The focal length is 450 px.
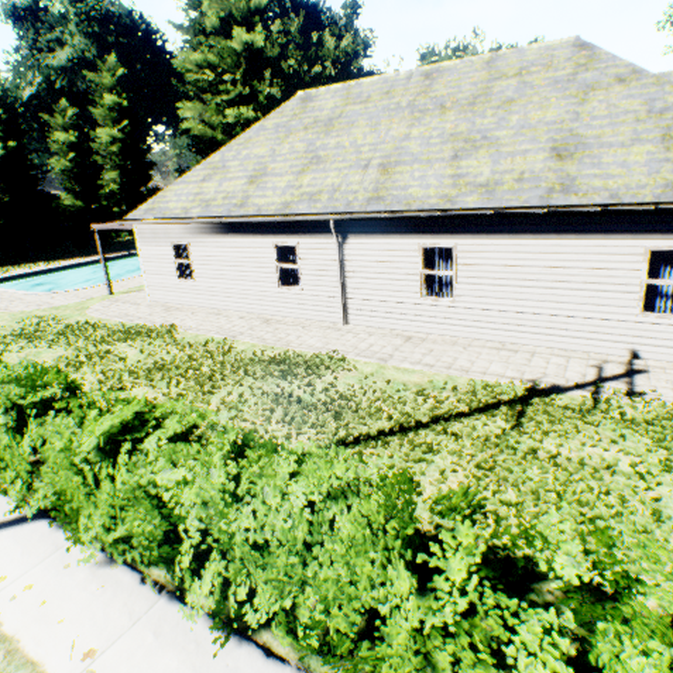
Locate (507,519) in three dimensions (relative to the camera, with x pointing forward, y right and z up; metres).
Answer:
(5.94, 2.17, -2.32)

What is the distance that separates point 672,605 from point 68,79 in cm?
5521

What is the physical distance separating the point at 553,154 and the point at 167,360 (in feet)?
36.3

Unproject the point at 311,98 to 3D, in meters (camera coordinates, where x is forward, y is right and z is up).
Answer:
(17.23, -1.02, 9.39)

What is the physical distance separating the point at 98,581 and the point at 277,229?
11.0m

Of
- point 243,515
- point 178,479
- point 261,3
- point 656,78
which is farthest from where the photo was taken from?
point 261,3

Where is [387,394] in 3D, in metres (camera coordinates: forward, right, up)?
(9.48, 1.04, -1.18)

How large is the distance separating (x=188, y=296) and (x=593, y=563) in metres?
16.4

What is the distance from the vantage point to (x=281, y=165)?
1529cm

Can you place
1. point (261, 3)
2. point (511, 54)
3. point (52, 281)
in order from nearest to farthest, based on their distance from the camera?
point (511, 54)
point (52, 281)
point (261, 3)

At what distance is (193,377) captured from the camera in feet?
36.1

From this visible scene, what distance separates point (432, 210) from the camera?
1135cm

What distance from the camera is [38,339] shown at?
48.4 feet

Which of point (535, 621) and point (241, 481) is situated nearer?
point (535, 621)

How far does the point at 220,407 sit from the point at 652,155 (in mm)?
10590

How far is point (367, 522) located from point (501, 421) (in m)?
5.04

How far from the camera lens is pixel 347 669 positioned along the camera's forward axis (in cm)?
370

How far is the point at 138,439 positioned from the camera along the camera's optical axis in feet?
18.2

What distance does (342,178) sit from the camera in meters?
13.5

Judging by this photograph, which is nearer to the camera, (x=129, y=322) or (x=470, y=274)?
(x=470, y=274)

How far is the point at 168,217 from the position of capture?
1639 centimetres

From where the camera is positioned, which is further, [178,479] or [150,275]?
[150,275]

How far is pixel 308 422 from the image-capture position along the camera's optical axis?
28.2 ft
